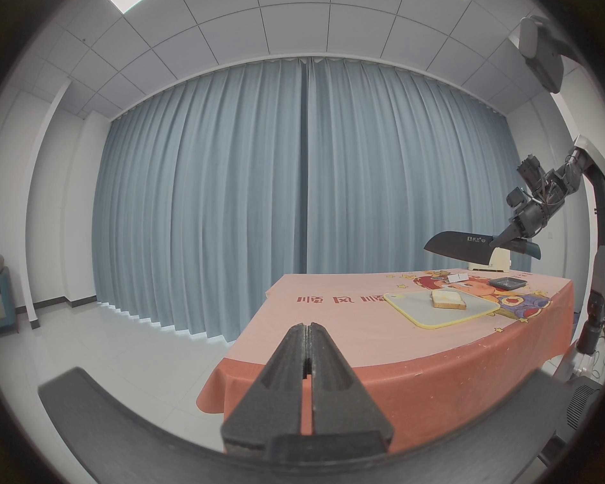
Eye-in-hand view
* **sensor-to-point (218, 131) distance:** 47.6 in
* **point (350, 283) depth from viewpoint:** 22.3 in
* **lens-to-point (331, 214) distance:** 47.0 in
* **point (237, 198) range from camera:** 48.3 in
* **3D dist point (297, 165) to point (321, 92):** 31.8 in
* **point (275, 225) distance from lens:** 47.0 in
